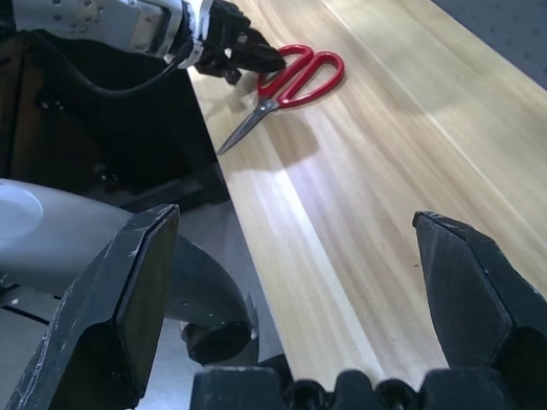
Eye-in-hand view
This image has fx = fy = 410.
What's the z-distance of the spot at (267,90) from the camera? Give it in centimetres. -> 43
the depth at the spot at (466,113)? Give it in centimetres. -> 36
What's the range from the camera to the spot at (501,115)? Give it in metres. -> 0.36
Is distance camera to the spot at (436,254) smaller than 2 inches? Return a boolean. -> False
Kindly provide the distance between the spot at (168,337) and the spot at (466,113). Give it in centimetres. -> 80
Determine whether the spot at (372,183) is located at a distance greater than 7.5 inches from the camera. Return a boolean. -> True
